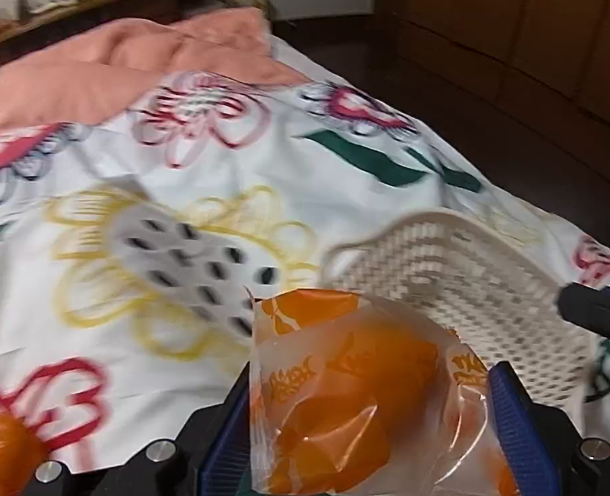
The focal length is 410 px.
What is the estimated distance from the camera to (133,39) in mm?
916

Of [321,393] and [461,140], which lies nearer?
[321,393]

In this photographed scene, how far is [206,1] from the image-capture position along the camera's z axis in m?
2.308

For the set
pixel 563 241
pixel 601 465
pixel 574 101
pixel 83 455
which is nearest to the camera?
pixel 601 465

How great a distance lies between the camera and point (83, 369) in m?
0.187

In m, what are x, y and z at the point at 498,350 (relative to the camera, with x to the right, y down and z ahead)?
(0.141, 0.076, 0.275)

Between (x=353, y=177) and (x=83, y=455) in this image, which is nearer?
(x=83, y=455)

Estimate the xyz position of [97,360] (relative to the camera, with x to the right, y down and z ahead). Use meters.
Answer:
(-0.110, 0.056, 0.191)

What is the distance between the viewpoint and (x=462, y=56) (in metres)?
1.826

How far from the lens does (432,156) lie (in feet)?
1.501

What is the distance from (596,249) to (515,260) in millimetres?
194

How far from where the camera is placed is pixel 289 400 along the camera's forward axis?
95mm

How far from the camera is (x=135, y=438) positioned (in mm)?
161

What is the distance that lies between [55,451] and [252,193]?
301 millimetres

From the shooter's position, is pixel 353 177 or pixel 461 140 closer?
pixel 353 177

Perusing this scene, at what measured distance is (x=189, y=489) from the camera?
6.7 cm

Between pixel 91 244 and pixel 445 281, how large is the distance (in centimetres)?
25.6

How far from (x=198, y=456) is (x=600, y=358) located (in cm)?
28.9

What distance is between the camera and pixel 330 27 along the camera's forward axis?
3.030 m

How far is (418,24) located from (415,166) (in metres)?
1.966

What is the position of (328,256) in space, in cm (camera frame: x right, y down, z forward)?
(1.5, 0.5, 26.4)

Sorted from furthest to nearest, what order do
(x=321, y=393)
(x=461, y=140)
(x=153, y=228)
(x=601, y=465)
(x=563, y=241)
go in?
(x=461, y=140) > (x=563, y=241) > (x=153, y=228) > (x=321, y=393) > (x=601, y=465)

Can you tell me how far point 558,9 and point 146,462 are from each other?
1878 mm
